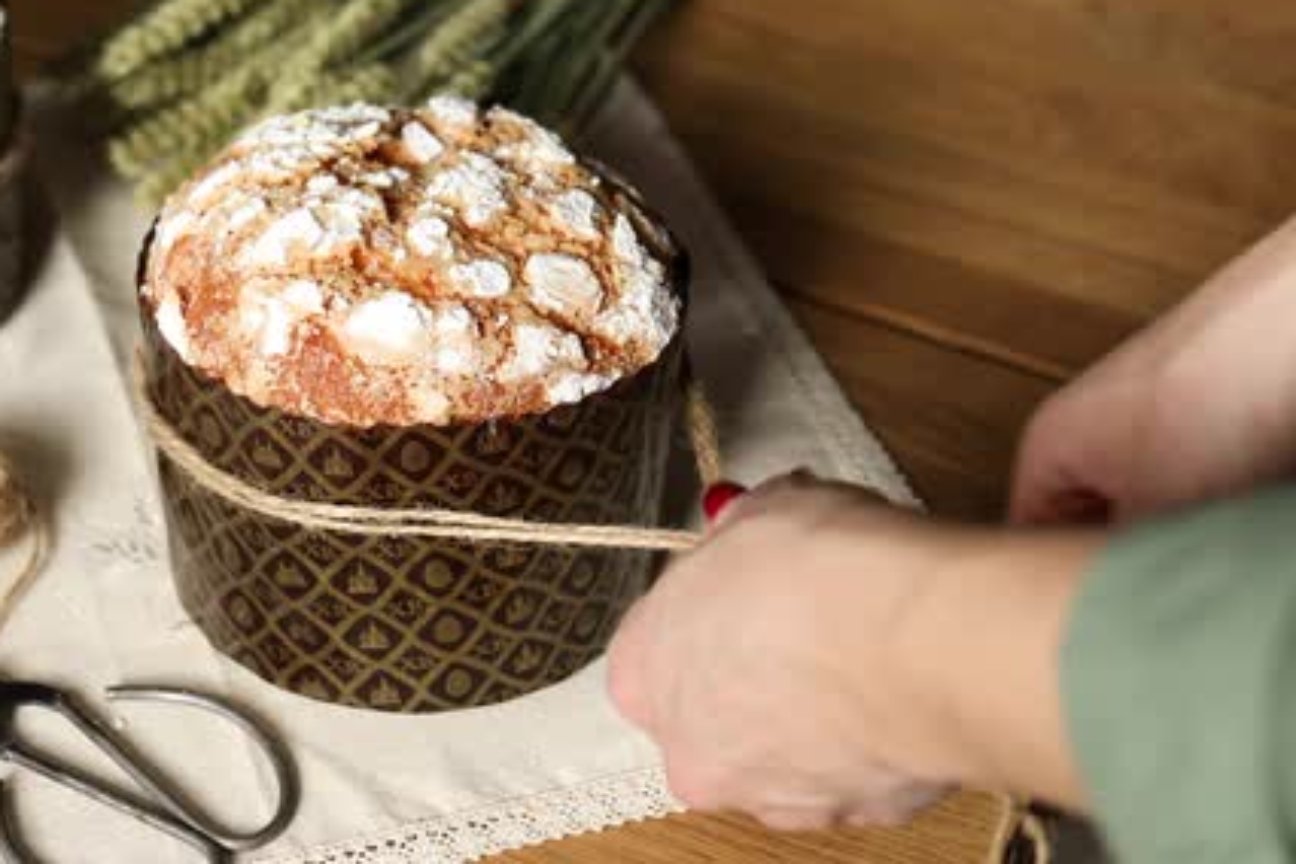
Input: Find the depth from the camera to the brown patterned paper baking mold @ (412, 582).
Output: 77.1cm.
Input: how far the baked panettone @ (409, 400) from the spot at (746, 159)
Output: 29.9cm.
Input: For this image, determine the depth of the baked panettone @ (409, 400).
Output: 74.2cm.
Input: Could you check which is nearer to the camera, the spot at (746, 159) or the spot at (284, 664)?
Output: The spot at (284, 664).
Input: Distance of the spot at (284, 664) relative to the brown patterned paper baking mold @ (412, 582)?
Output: 4.9cm.
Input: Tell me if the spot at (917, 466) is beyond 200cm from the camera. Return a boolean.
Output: False
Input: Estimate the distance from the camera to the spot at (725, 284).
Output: 94.6cm.
